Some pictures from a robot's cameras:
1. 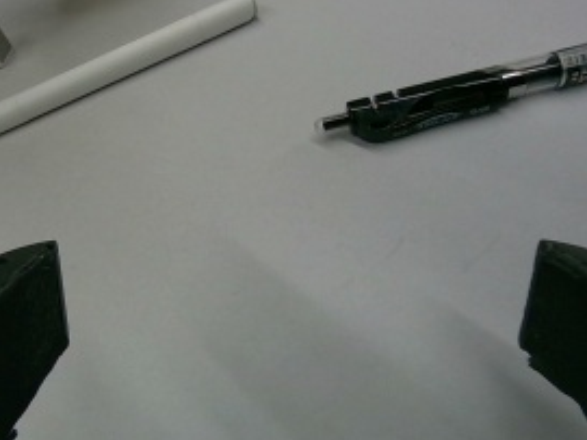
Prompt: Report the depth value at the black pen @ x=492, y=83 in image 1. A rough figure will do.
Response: It's roughly 0.16 m from the lens.

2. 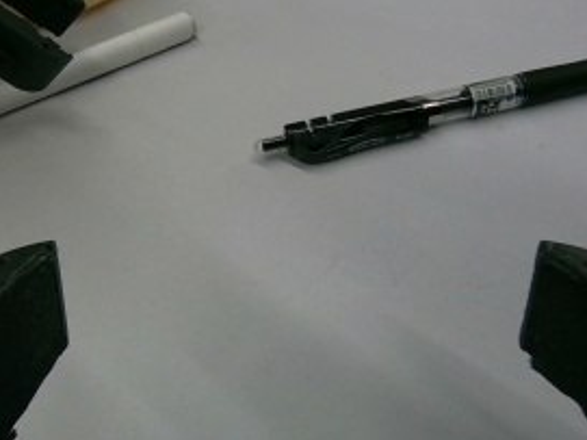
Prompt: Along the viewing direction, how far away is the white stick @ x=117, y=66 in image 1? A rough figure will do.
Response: 0.21 m from the camera.

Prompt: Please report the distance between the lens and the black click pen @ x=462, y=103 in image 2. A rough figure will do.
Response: It's about 0.17 m away.

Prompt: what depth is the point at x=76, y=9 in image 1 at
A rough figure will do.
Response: 0.26 m, roughly.

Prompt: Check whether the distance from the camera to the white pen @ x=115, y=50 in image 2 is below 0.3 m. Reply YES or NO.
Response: YES

